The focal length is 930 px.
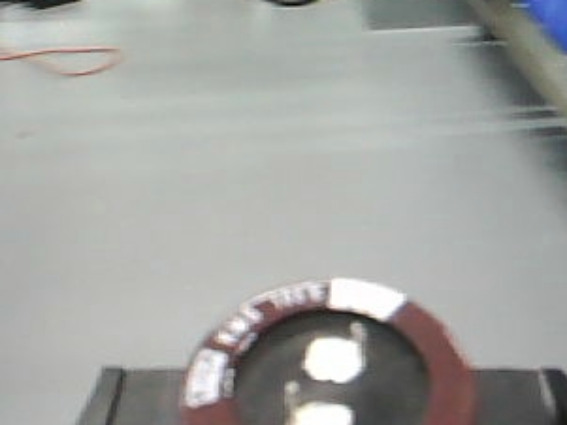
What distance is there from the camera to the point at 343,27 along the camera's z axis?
2.823 meters

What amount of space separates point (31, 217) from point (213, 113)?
1.873ft

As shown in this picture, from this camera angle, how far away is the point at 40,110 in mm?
2457

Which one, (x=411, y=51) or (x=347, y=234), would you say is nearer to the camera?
(x=347, y=234)

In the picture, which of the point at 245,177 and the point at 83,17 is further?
the point at 83,17

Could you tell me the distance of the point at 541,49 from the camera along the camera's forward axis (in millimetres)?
1910

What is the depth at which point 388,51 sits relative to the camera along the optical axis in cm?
265.5

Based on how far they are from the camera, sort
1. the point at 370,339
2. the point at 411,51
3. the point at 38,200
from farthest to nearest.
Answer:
the point at 411,51, the point at 38,200, the point at 370,339

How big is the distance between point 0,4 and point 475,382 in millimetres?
3193

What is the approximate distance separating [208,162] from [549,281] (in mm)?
842

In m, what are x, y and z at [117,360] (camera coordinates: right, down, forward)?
(-0.288, 0.258, 1.653)

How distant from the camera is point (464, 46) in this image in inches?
105.05

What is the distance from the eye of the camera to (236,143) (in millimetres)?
2262

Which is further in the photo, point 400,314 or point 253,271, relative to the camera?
point 253,271

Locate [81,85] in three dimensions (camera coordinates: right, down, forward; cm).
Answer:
(-54.7, -34.8, 256.2)

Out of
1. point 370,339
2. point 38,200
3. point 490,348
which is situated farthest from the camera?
point 38,200

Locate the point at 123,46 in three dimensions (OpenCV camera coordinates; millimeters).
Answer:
(-473, -496, 2777)

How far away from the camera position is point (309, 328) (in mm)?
110

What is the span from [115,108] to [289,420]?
240.4cm

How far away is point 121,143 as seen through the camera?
2.287 metres

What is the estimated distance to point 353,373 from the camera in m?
0.106

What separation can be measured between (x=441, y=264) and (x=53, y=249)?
78.9 centimetres

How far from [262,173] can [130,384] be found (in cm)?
203.0
